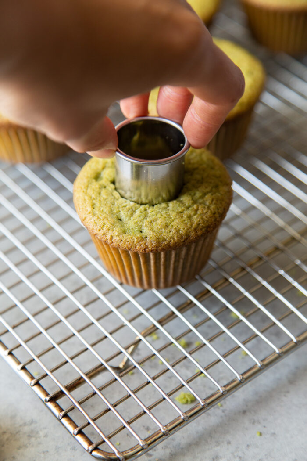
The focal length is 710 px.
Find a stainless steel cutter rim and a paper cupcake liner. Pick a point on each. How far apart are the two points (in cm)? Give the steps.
Stainless steel cutter rim: at (155, 160), depth ≈ 28.8 cm
Paper cupcake liner: at (156, 263), depth ≈ 31.2 cm
Gap across the image ≈ 4.2 cm
Depth gap = 31.2 − 28.8 = 2.4 cm
Straight-line distance = √(gap across the image² + depth gap²) = √(4.2² + 2.4²) = 4.8 cm
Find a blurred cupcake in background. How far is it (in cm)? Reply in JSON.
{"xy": [241, 109], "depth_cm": 37.3}
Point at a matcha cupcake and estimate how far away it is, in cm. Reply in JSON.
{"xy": [155, 226], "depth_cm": 30.1}
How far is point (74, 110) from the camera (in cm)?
22.6
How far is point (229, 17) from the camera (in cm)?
51.2
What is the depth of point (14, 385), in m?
0.318
